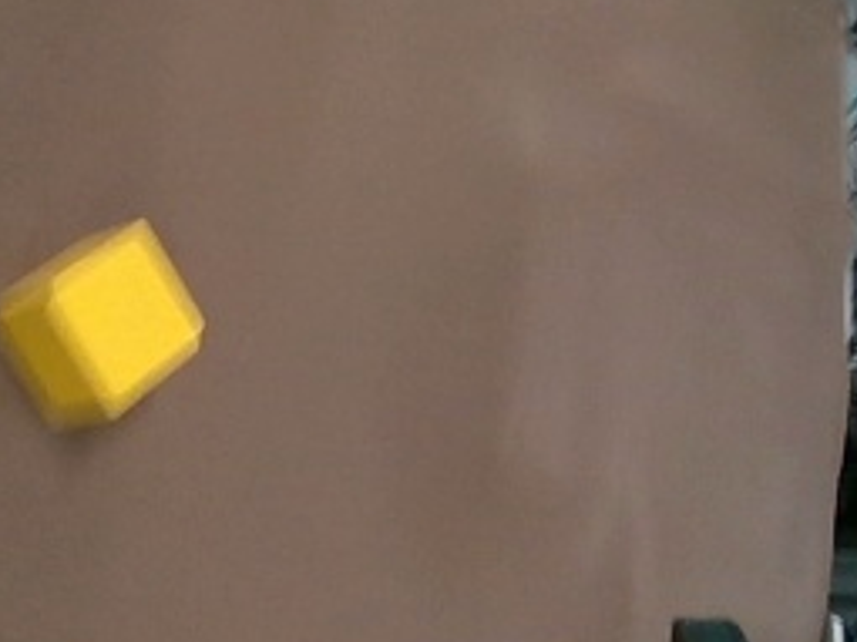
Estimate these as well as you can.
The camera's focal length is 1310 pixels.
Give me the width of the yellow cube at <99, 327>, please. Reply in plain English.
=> A grasp on the yellow cube at <99, 327> requires a jaw opening of about 7.0 cm.
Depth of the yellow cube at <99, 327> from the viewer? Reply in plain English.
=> As far as I can tell, the yellow cube at <99, 327> is 48.7 cm from the camera.
